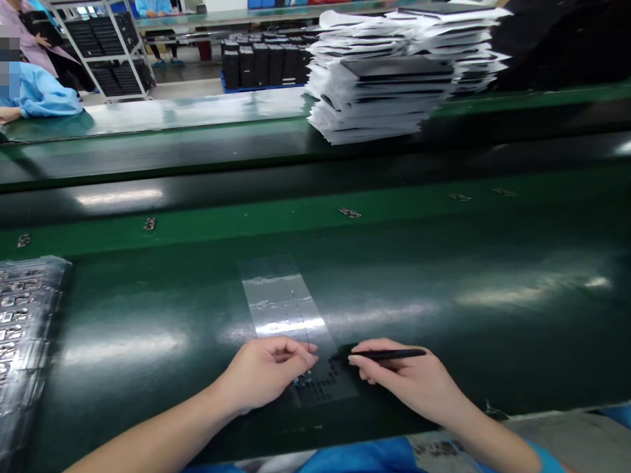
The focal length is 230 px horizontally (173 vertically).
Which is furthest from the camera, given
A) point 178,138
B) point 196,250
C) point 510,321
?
point 178,138

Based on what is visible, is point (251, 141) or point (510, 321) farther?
point (251, 141)

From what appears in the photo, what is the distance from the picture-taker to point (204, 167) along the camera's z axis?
0.586m

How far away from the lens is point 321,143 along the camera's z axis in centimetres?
77.6

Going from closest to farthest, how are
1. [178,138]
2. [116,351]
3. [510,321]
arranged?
[116,351] → [510,321] → [178,138]

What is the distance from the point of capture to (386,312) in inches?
16.22

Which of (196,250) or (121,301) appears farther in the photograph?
(196,250)

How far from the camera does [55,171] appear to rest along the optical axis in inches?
18.97

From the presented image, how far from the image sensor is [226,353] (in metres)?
0.298

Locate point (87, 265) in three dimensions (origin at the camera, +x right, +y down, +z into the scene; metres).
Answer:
(-0.425, 0.073, 0.313)

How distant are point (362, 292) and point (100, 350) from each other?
16.95 inches

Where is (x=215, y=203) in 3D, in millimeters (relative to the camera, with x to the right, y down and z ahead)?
(-236, -107, 498)

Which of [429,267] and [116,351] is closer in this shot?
[116,351]

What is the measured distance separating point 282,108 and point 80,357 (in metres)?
1.179

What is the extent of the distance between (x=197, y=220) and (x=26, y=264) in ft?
1.077

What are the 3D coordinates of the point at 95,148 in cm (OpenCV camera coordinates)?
(-72.2, -40.2, 56.5)

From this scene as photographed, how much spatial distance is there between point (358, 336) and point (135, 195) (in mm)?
614

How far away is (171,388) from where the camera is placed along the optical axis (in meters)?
0.254

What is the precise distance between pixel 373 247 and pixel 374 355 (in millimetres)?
250

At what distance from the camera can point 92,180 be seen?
47.6 centimetres

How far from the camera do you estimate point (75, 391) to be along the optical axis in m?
0.212

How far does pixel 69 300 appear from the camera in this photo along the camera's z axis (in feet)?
0.876

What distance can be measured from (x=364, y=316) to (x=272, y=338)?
0.168 m
